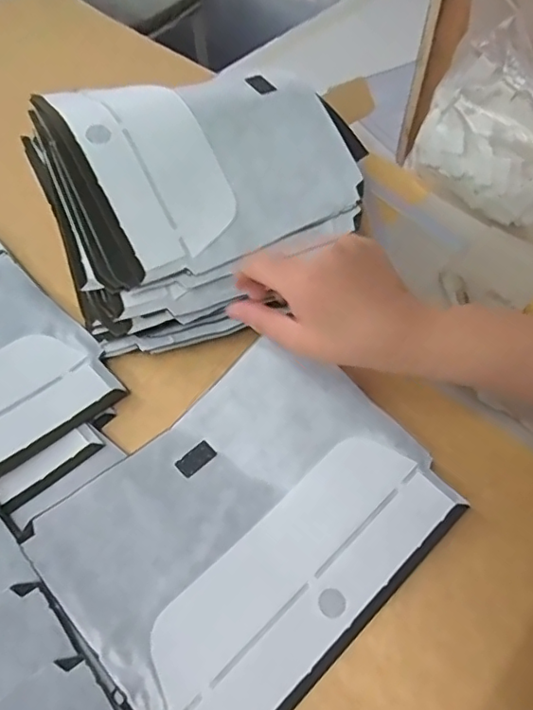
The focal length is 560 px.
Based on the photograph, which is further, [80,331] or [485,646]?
[80,331]

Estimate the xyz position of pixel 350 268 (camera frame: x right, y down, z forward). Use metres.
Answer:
(0.053, -0.055, 0.354)

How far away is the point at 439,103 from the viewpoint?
1.749 ft

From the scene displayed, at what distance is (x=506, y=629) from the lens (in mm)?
361

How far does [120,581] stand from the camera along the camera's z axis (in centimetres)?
36.9

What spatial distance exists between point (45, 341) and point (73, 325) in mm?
25

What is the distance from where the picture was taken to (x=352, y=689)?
34.0cm

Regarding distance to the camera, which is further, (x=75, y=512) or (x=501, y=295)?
(x=501, y=295)

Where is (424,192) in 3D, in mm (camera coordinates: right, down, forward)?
(166, -170, 583)

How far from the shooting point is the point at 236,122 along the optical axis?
45.5 centimetres

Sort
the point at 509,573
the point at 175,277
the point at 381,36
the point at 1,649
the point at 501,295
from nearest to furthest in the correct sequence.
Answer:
the point at 1,649, the point at 509,573, the point at 175,277, the point at 501,295, the point at 381,36

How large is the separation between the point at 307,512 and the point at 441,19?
0.490 metres

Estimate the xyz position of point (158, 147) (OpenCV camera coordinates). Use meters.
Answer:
(-0.082, -0.159, 0.438)

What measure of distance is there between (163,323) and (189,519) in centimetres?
15.5

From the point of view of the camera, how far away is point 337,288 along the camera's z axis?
0.354m

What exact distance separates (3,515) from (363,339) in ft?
0.876

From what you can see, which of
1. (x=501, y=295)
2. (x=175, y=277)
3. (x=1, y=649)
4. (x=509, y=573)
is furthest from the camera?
(x=501, y=295)

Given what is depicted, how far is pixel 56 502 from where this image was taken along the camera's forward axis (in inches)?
15.60

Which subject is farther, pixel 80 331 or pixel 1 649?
pixel 80 331

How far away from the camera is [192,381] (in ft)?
1.520

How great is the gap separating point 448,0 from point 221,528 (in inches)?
20.60

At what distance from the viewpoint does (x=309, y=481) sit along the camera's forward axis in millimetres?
407

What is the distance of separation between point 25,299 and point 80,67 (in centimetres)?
34.1
